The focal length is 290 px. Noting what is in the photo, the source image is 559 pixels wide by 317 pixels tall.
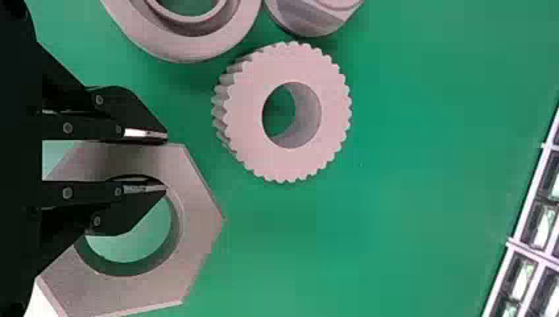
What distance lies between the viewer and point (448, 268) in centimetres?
41.7

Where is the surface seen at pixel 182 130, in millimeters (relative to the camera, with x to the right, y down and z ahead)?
(-82, -26, 239)

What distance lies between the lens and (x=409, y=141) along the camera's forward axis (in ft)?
1.077

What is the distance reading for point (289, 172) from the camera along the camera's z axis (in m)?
0.239

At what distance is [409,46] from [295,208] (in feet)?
0.676

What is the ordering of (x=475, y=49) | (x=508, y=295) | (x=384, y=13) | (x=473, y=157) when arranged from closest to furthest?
(x=384, y=13) < (x=475, y=49) < (x=473, y=157) < (x=508, y=295)

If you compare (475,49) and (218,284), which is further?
(475,49)

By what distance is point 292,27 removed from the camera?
0.775ft

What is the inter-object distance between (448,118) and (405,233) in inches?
5.98

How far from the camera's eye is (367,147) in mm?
307

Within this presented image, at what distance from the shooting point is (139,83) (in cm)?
22.1

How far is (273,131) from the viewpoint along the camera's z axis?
10.46 inches

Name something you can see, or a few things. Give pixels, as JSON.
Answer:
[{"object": "thick gray hexagonal nut", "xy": [201, 221]}]

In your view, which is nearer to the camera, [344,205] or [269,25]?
[269,25]

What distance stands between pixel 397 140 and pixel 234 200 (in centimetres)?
19.3

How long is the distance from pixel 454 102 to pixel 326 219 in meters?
0.210

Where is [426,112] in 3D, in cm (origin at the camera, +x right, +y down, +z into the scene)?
(16.8, -5.6, 32.7)

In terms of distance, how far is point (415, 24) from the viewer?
0.962ft
